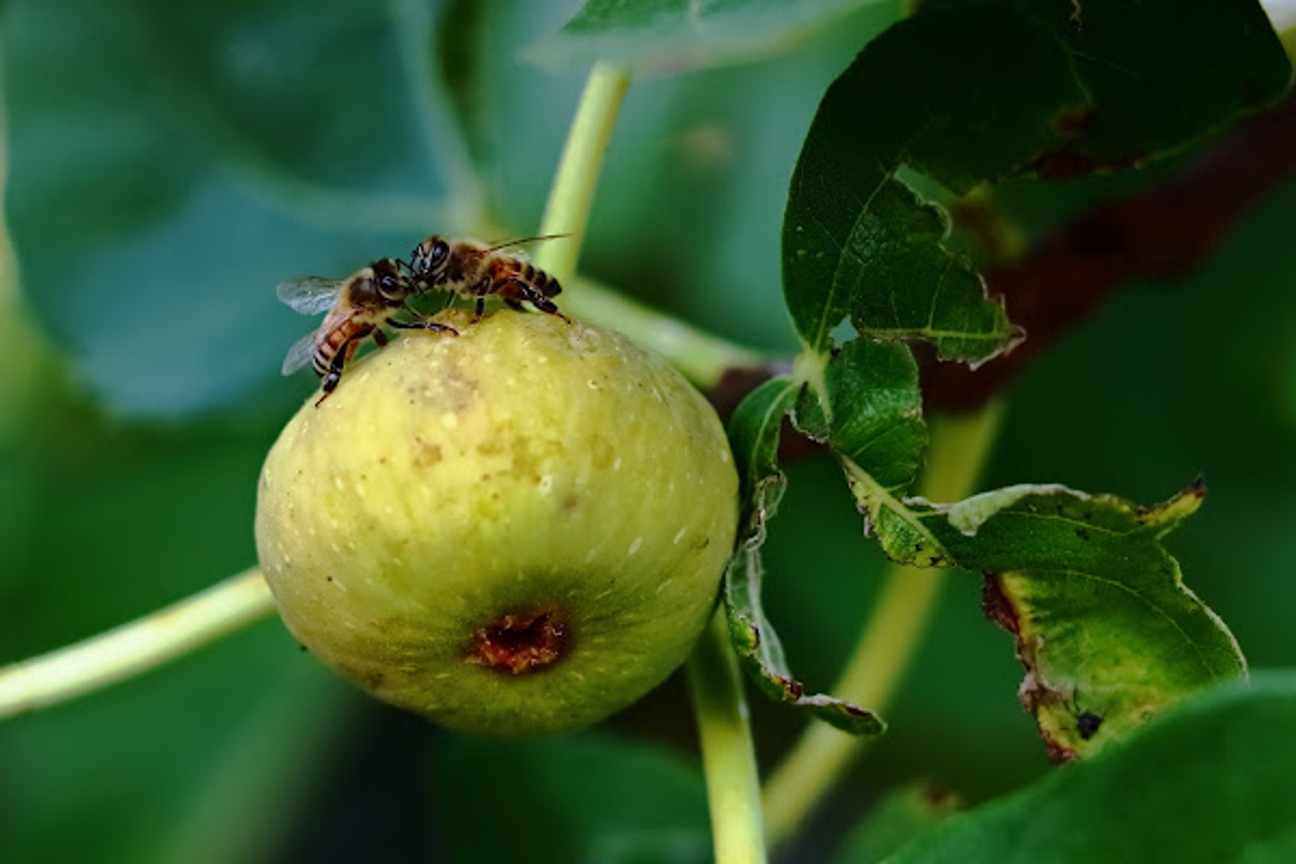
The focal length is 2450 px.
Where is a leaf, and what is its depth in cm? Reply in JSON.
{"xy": [1081, 603], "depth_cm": 24.9}
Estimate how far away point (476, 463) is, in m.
0.23
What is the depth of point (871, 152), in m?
0.26
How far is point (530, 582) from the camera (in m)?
0.24
